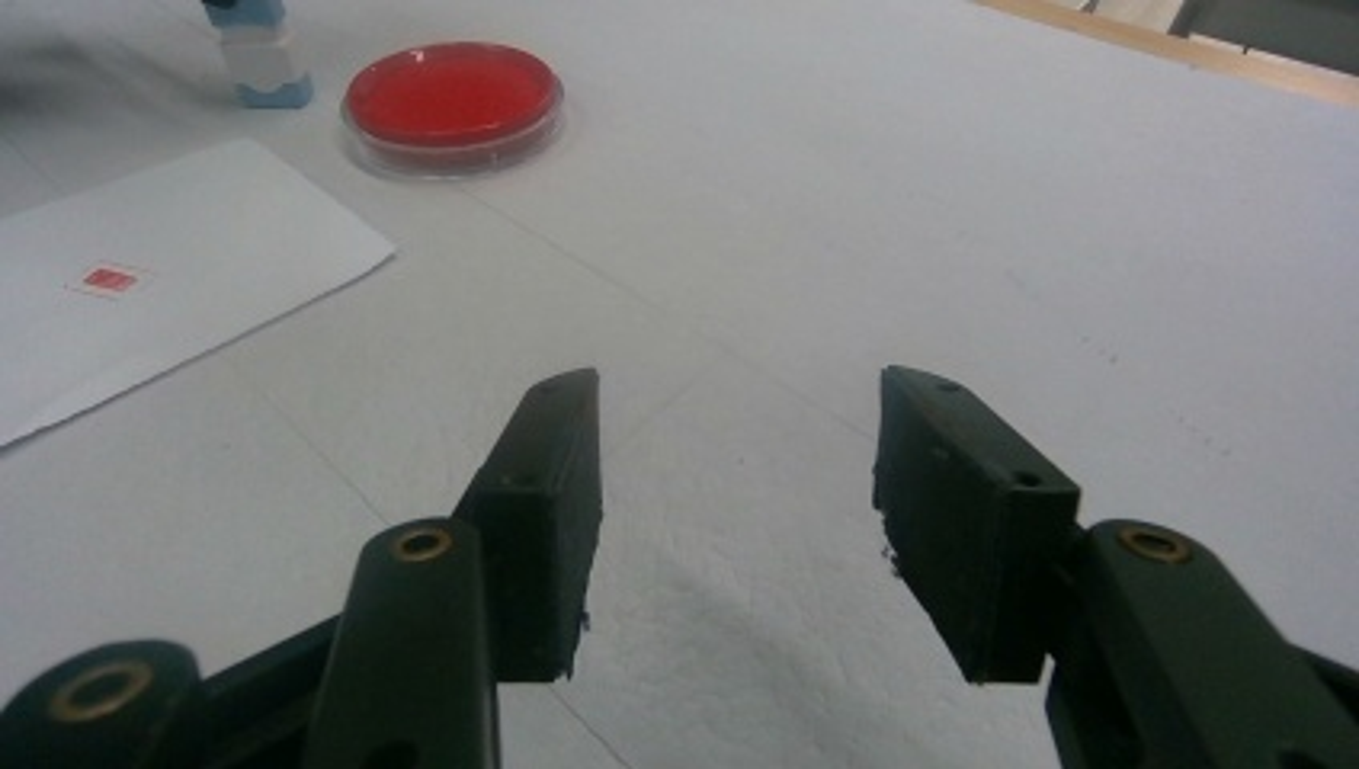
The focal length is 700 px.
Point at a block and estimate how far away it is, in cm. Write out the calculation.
Pixel: (258, 56)
Opposite edges: (225, 63), (288, 41)
Span in pixels = sqrt((288 - 225)**2 + (63 - 41)**2) = 67 px
Physical span ~ 2.5 cm
Distance from the camera = focal length * physical span / span in pixels = 700 * 2.5 / 67 = 26.1 cm
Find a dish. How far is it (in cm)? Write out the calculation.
Pixel: (453, 94)
Opposite edges: (344, 108), (559, 108)
Span in pixels = 559 - 344 = 215 px
Physical span ~ 7.5 cm
Distance from the camera = focal length * physical span / span in pixels = 700 * 7.5 / 215 = 24.4 cm
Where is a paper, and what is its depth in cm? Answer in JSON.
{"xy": [145, 273], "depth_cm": 20.4}
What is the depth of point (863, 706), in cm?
12.9
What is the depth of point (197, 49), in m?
0.30
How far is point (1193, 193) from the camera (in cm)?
25.0
